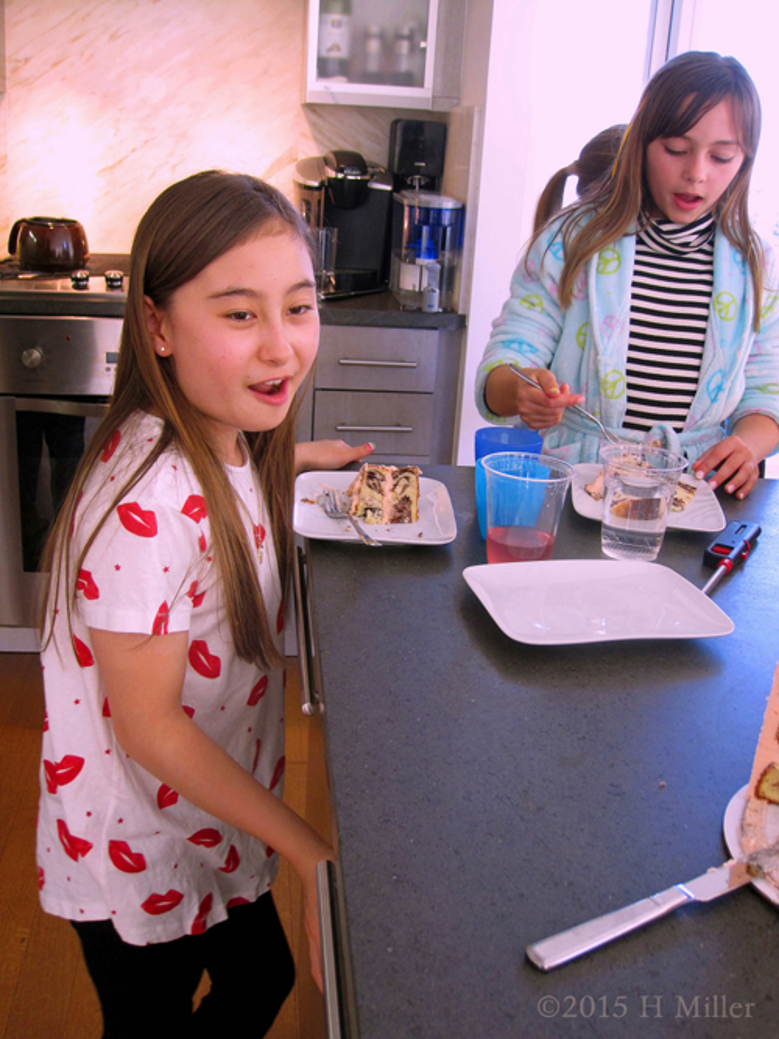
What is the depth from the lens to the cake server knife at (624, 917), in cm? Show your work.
Edges: (530, 962), (747, 868)
Actual size across the line of sight: about 13.5 cm
Size in pixels = sqrt((747 - 530)^2 + (962 - 868)^2) = 236 px
Focal length: about 870 px
Distance = focal length * actual size / size in pixels = 870 * 13.5 / 236 = 49.8 cm
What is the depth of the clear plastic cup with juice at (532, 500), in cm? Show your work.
Edges: (525, 452), (525, 561)
Actual size across the line of sight: about 12.5 cm
Size in pixels = 561 - 452 = 109 px
Distance = focal length * actual size / size in pixels = 870 * 12.5 / 109 = 99.8 cm
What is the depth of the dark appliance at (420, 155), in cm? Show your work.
Edges: (417, 120), (417, 190)
Actual size across the line of sight: about 23.0 cm
Size in pixels = 190 - 120 = 70 px
Distance = focal length * actual size / size in pixels = 870 * 23.0 / 70 = 285.9 cm
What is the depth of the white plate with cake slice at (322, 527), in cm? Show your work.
Edges: (293, 503), (454, 514)
Actual size across the line of sight: about 19.9 cm
Size in pixels = sqrt((454 - 293)^2 + (514 - 503)^2) = 161 px
Distance = focal length * actual size / size in pixels = 870 * 19.9 / 161 = 107.5 cm
